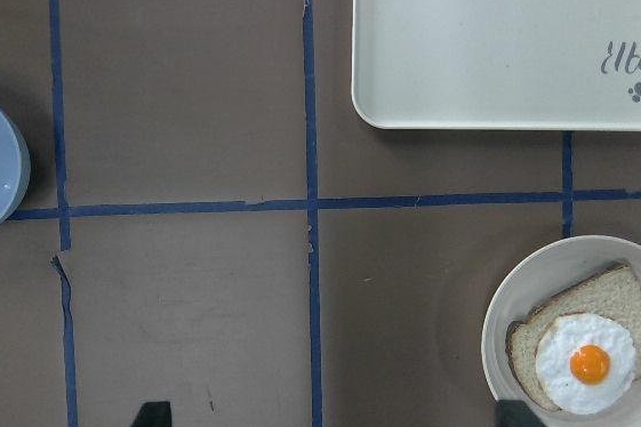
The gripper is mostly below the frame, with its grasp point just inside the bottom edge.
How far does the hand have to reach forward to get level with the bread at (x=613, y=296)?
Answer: 0.318 m
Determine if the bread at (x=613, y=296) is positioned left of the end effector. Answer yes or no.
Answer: no
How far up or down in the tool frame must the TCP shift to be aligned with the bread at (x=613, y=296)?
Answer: down 0.042 m
